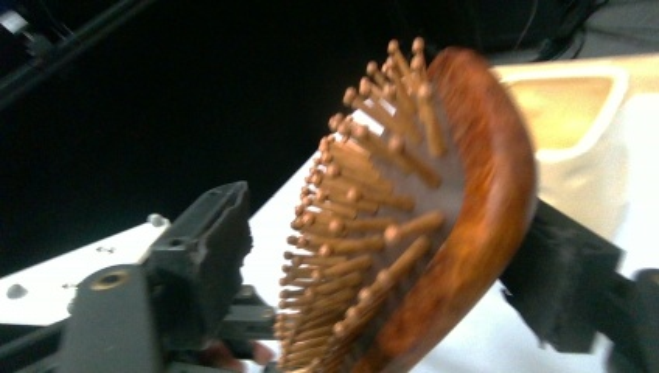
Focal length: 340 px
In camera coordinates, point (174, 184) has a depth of 1025 mm.
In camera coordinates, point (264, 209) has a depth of 507 mm.
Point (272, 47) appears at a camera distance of 1123 mm.
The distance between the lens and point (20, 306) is 144 mm.
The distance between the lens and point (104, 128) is 890 mm.
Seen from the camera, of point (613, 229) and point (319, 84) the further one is point (319, 84).
